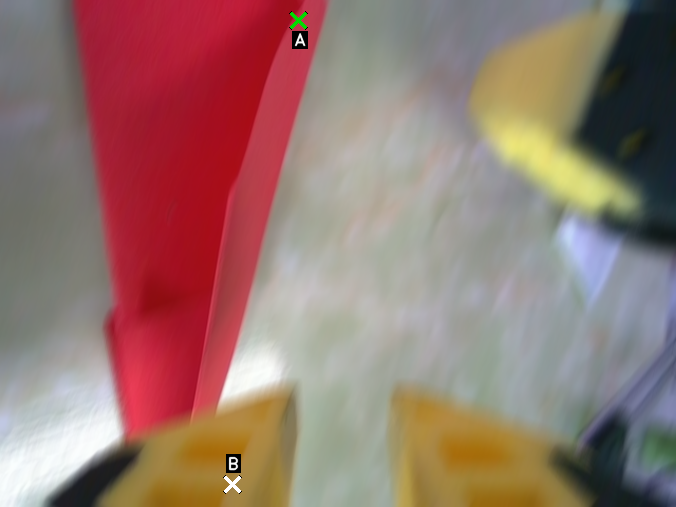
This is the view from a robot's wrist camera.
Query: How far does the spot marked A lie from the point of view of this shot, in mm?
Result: 147 millimetres
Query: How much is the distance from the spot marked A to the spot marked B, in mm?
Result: 146 millimetres
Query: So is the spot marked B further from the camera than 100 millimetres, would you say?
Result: no
